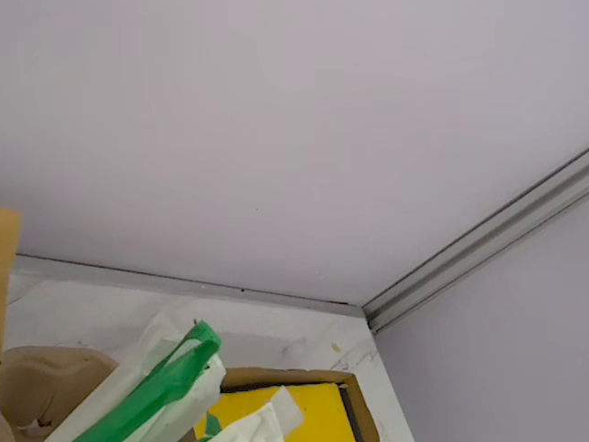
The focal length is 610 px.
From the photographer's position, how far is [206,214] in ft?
1.640

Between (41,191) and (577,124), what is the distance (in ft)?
1.543

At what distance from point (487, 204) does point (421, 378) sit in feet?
0.693

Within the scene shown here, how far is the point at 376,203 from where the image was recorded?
0.591m

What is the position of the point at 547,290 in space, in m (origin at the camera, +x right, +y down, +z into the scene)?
(0.260, 0.075, 0.682)

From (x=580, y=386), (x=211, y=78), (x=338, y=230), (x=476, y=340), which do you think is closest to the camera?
(x=211, y=78)

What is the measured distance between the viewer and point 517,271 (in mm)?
707

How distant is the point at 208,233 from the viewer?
1.714 ft

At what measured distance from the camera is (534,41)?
48.5 cm

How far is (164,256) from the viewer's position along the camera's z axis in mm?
524

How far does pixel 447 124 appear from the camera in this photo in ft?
1.732

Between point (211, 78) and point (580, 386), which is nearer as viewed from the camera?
point (211, 78)

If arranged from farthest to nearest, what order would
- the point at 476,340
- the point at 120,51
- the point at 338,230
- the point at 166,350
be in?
the point at 476,340, the point at 338,230, the point at 120,51, the point at 166,350

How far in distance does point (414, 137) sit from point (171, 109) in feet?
0.708

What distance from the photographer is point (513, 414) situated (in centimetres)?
67.9

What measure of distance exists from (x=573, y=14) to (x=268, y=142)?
8.77 inches

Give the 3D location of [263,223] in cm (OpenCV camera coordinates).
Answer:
(-3.0, 0.5, 54.3)

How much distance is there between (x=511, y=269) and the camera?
71.0 cm

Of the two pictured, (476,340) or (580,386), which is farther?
(476,340)

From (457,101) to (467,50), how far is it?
0.050m

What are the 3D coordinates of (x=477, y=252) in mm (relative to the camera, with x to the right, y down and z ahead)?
(198, 39, 718)

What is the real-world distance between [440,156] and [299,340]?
20.4 centimetres

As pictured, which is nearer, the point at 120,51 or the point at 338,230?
the point at 120,51
